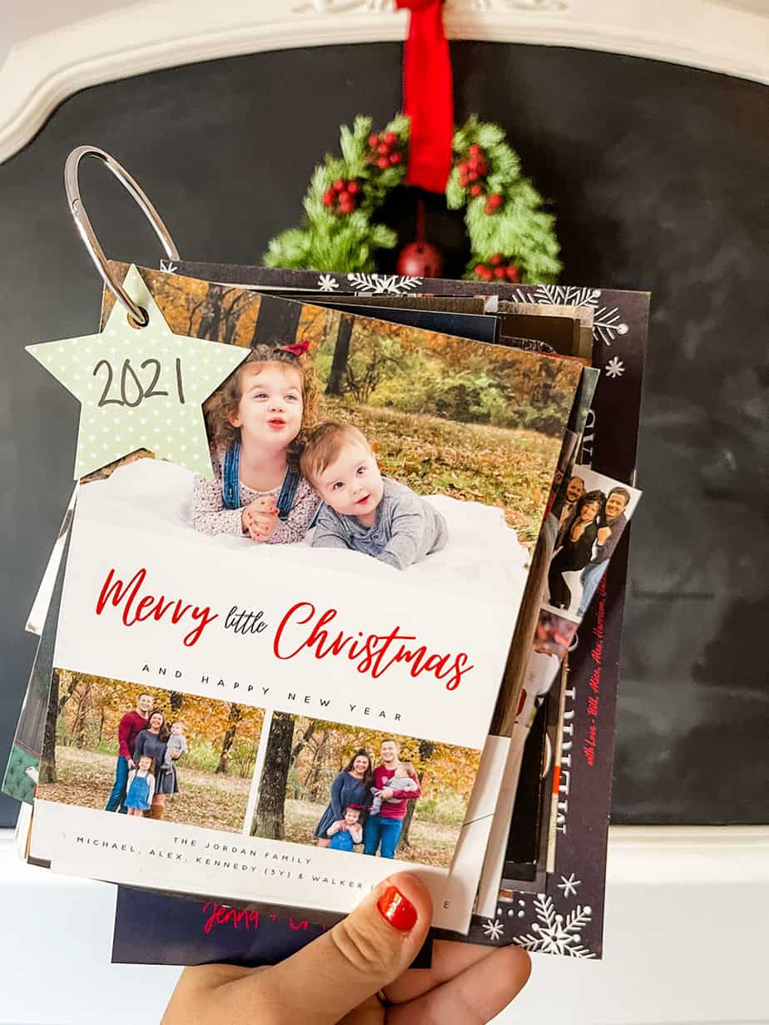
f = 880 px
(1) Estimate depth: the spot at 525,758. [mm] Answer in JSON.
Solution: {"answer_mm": 269}
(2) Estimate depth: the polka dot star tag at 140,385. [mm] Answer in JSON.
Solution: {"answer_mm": 248}
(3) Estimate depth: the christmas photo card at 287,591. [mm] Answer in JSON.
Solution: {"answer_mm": 247}
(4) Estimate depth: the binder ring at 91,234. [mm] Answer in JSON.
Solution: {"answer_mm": 246}
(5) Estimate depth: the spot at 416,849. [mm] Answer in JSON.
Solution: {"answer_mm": 256}
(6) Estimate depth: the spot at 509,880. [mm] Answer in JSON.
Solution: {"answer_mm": 276}
